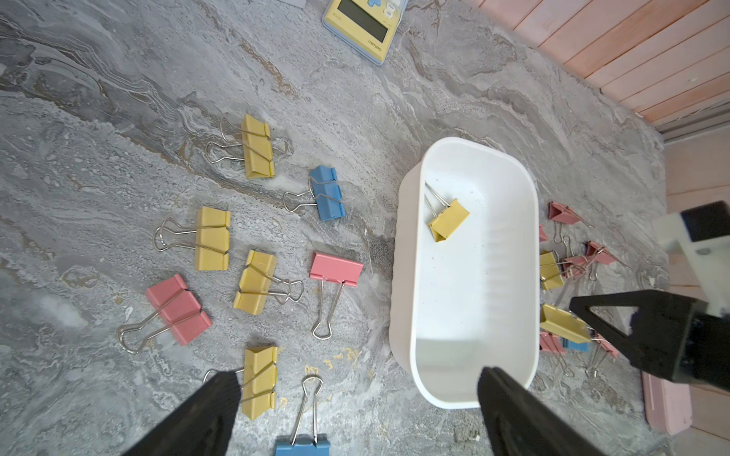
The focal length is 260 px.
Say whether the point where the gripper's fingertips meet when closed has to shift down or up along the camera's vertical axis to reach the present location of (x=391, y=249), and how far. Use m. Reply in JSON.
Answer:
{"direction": "up", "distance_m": 0.033}

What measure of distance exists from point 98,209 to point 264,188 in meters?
0.127

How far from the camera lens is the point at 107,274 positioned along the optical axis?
0.662ft

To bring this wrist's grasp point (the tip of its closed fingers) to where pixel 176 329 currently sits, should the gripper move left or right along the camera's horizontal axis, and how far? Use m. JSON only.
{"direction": "left", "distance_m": 0.141}

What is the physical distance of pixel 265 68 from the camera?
0.856ft

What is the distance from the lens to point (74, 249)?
196 millimetres

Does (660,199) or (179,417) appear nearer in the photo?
(179,417)

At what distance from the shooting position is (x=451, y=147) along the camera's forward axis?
0.272 m

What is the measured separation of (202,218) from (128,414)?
0.152m

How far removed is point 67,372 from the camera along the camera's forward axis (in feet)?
0.617

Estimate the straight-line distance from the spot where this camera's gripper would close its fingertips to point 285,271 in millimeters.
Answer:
172

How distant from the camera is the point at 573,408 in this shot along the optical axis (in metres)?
0.380

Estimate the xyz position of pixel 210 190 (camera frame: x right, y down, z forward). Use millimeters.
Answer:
(-135, -36, 234)

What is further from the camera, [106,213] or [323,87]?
[323,87]

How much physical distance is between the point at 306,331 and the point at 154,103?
23.6 cm

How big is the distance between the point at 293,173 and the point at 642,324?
35.9cm

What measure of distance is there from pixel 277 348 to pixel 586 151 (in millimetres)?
570

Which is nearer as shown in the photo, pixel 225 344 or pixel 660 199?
pixel 225 344

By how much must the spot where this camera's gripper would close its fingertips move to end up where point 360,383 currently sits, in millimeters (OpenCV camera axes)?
(2, 96, 171)

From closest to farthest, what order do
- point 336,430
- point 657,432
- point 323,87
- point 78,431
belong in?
1. point 78,431
2. point 336,430
3. point 323,87
4. point 657,432

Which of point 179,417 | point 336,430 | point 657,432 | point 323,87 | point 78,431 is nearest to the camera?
point 179,417

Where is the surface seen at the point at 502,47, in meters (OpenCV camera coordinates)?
(0.221, -0.268, 0.392)

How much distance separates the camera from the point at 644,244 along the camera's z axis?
1.612 feet

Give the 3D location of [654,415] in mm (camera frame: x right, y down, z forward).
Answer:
(501, 287, 431)

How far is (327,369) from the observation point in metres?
0.256

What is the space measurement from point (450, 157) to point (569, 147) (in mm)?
294

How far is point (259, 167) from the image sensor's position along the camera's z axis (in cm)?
23.5
